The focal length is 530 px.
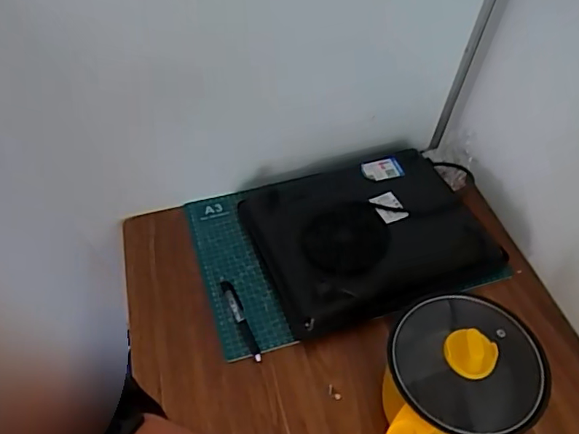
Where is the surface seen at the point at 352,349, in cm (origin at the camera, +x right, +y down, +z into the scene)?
(8.6, 17.9, 71.7)

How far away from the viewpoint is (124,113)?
0.708 metres

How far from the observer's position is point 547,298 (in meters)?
0.770

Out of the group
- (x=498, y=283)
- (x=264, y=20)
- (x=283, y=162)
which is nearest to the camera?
(x=264, y=20)

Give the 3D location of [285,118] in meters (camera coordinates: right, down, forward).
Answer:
(-0.005, -0.142, 0.770)

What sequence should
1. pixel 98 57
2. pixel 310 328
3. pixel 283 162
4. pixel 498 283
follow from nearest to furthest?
1. pixel 98 57
2. pixel 310 328
3. pixel 498 283
4. pixel 283 162

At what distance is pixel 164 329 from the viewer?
0.783 m

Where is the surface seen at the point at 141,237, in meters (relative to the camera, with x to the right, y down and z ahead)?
(-0.240, 0.033, 0.877)

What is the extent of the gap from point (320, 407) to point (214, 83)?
0.420 m

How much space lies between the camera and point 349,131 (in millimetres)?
859

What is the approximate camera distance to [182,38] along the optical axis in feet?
1.673

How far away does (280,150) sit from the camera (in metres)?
0.850

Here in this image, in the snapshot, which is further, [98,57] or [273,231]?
[273,231]

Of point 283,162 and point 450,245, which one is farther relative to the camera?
point 283,162

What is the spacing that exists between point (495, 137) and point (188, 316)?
633mm

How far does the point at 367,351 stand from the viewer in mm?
714

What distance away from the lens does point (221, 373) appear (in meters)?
0.725

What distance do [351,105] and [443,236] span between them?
0.775 ft

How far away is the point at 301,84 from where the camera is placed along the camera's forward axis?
69.1cm

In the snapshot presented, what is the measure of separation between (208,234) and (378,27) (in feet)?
1.367

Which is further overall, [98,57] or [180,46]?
[98,57]

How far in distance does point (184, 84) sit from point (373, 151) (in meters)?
0.413

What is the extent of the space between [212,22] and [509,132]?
0.689 meters
